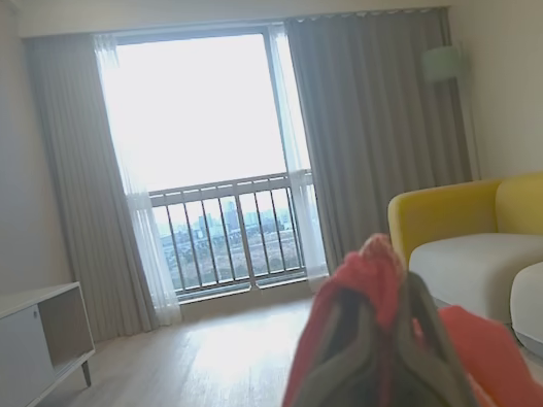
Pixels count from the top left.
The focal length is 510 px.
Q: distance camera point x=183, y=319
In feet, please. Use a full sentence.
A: Point x=183, y=319 has a depth from the camera of 11.8 ft.
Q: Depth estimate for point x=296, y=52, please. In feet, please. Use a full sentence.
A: Looking through the camera, point x=296, y=52 is about 12.1 ft away.
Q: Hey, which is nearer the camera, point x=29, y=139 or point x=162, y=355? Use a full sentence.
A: Of point x=29, y=139 and point x=162, y=355, nearest the camera position is point x=162, y=355.
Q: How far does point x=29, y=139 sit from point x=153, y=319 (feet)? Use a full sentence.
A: Point x=153, y=319 and point x=29, y=139 are 4.2 ft apart.
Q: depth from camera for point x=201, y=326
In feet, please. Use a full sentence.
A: The range from the camera to point x=201, y=326 is 11.0 ft.
